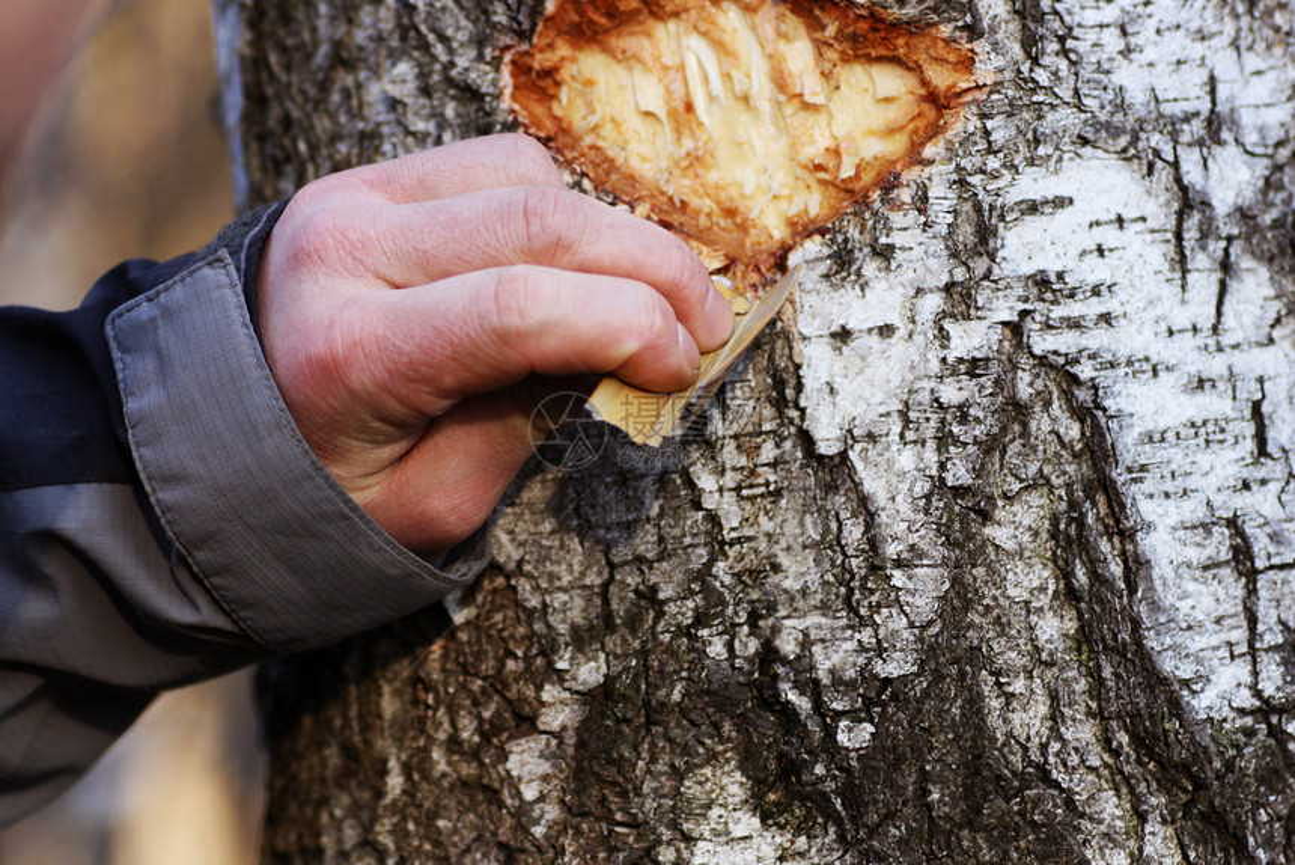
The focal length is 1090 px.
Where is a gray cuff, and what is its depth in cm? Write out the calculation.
Location: (255, 476)
Edges: (131, 302), (363, 627)
Size in pixels = sqrt((363 - 131)**2 + (627 - 302)**2) = 399 px
Real size ~ 11.5 cm
Depth = focal length * real size / size in pixels = 1090 * 11.5 / 399 = 31.4 cm
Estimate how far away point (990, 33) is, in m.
0.356
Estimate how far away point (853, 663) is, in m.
0.353
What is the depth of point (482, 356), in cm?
29.2
